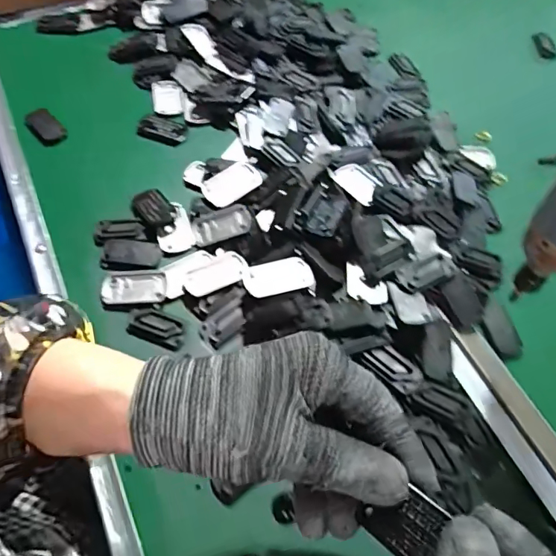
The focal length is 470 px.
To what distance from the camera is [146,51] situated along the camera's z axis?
529 mm

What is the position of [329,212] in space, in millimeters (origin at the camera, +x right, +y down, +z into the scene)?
(45, -58, 408)

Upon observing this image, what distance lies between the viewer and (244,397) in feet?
0.64

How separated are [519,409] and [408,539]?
7.56 inches

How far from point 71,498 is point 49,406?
0.810 feet

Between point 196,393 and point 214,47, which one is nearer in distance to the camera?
point 196,393

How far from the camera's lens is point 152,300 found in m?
0.38

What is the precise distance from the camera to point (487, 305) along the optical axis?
384 mm

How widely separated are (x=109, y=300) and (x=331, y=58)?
1.182 feet

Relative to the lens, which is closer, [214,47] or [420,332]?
[420,332]

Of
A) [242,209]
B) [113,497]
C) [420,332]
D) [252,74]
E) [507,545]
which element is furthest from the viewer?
[252,74]

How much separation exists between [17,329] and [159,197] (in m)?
0.22

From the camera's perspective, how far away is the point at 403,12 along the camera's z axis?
0.61m

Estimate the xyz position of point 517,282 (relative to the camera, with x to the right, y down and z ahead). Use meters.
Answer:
(0.160, 0.003, 0.312)

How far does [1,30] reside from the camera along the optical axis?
55.5cm

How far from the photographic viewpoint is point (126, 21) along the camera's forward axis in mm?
555

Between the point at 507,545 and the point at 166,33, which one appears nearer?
the point at 507,545

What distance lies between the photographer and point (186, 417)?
0.19m

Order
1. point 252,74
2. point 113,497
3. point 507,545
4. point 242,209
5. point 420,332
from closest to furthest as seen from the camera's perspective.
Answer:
point 507,545 < point 113,497 < point 420,332 < point 242,209 < point 252,74

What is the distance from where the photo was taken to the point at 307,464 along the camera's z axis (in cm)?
19.5

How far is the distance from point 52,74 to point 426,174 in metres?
0.44

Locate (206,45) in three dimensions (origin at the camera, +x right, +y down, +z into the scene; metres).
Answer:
(-0.080, -0.263, 0.529)

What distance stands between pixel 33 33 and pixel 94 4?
0.08 metres
